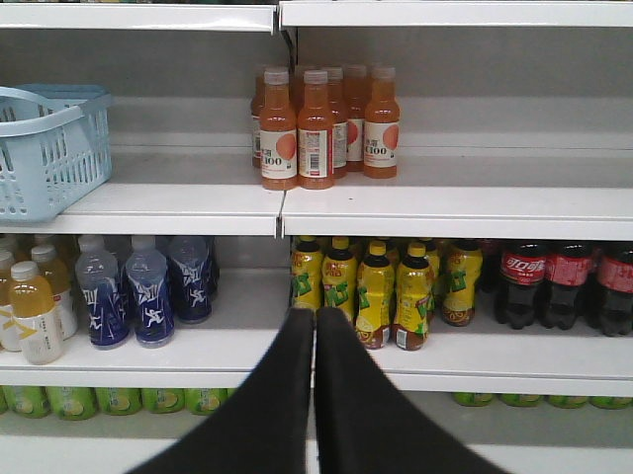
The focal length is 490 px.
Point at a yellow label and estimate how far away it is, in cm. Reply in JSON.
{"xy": [339, 272], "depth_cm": 89.2}
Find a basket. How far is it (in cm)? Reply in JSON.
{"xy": [55, 160], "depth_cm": 71.6}
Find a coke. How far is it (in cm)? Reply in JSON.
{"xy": [524, 256], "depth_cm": 91.8}
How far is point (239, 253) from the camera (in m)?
1.182
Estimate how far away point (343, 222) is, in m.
0.754
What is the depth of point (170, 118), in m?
1.049
